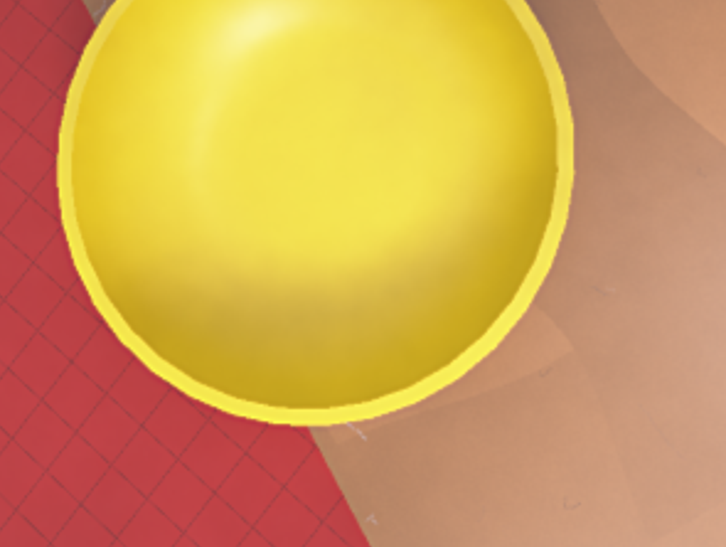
In camera coordinates, the bowl at pixel (316, 161) has a depth of 21.5 cm.
The depth of point (188, 43) is 21.1 cm.
The distance between the lens and point (195, 210) is 21.8 cm.
Point (441, 215) is at a depth of 21.0 cm.
Along the camera's viewing axis, point (281, 11) is 21.1 cm out.
Point (198, 149) has a depth from the camera of 21.9 cm.
